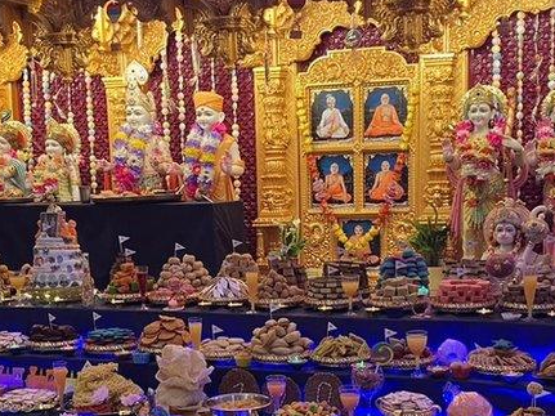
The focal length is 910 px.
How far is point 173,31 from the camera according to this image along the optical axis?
340 inches

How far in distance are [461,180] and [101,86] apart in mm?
4050

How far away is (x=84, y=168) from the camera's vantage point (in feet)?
30.2

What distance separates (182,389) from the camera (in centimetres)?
423

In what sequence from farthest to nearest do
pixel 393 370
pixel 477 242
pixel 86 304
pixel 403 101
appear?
pixel 403 101 → pixel 477 242 → pixel 86 304 → pixel 393 370

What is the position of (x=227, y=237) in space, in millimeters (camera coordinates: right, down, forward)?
(-392, 231, 7052)

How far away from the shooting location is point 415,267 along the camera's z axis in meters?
5.02

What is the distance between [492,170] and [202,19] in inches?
90.3

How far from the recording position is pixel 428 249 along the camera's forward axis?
684 centimetres

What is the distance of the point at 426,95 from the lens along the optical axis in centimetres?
775

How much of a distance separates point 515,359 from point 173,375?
157 centimetres

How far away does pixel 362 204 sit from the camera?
8056mm

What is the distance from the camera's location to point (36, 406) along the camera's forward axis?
14.8ft

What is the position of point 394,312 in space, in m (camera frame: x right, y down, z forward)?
(0.60, 0.54, 4.70)

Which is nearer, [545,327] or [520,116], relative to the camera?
[545,327]

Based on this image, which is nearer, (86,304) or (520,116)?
(86,304)

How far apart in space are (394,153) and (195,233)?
2102 millimetres

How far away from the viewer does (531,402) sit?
13.1ft

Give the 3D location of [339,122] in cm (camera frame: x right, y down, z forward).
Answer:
(55, -75, 809)

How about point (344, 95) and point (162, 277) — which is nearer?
point (162, 277)

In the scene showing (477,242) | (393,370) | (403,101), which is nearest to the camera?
(393,370)

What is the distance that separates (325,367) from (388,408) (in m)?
0.49

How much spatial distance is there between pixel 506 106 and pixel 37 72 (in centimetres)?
494
